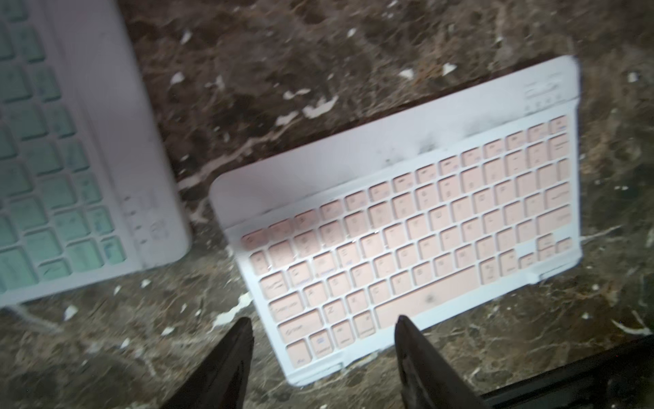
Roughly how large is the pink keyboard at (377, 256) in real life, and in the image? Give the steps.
Actual span ≈ 24.1 cm
Edge pixels: (267, 303), (570, 175)
Span in pixels = √((570 − 267)² + (303 − 175)²) = 329 px
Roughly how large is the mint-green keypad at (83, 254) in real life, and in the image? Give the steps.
Actual span ≈ 1.6 cm
Edge pixels: (78, 242), (89, 270)
Span in pixels = √((89 − 78)² + (270 − 242)²) = 30 px
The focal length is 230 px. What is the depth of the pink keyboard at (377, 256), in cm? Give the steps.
Distance from the camera = focal length × actual span ÷ span in pixels = 230 × 24.1 ÷ 329 = 16.8 cm
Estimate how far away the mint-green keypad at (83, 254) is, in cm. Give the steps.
Distance from the camera = focal length × actual span ÷ span in pixels = 230 × 1.6 ÷ 30 = 12.3 cm
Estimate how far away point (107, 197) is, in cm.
12.6
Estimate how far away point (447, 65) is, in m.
0.146
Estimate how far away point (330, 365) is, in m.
0.172
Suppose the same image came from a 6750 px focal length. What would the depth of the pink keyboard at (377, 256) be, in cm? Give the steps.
Distance from the camera = focal length × actual span ÷ span in pixels = 6750 × 24.1 ÷ 329 = 494.5 cm
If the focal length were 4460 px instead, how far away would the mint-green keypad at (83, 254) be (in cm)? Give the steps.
Distance from the camera = focal length × actual span ÷ span in pixels = 4460 × 1.6 ÷ 30 = 237.9 cm
